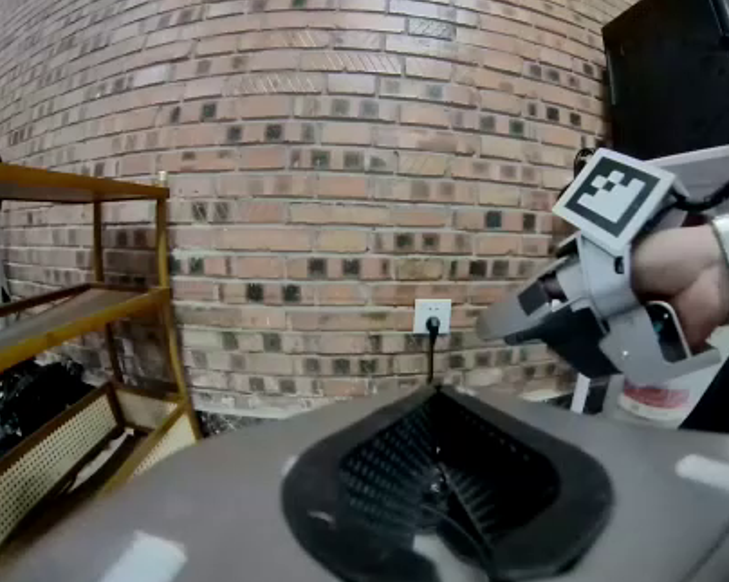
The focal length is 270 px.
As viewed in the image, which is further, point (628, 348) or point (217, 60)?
point (217, 60)

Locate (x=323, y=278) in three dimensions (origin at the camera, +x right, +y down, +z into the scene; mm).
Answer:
(-92, -28, 627)

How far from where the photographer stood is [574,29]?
423 mm

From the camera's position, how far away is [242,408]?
28.16 inches

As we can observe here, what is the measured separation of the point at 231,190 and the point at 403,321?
1.639 ft

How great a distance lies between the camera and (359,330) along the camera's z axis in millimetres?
653

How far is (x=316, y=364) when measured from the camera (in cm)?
67.8

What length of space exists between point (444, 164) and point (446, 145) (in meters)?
0.048

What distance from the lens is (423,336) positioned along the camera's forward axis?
2.138 feet

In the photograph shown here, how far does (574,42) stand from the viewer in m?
0.436

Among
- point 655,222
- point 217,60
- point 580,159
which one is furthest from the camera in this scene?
point 217,60

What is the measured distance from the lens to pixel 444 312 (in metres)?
0.624

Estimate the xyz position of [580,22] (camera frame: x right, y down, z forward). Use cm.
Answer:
(60.6, -81.2, 41.2)

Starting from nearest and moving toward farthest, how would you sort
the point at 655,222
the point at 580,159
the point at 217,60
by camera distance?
the point at 655,222 → the point at 580,159 → the point at 217,60

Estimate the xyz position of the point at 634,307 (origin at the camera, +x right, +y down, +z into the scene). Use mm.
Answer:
(161, 16, 116)

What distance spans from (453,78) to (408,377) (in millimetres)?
752

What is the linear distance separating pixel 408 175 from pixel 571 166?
44.7 cm

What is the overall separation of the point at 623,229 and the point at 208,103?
2.624 feet

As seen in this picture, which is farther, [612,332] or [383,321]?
[383,321]

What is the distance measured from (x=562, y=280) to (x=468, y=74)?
62.3 centimetres

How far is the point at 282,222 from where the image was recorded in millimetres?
602

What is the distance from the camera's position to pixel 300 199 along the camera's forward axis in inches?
23.16

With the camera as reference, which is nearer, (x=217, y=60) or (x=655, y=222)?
(x=655, y=222)
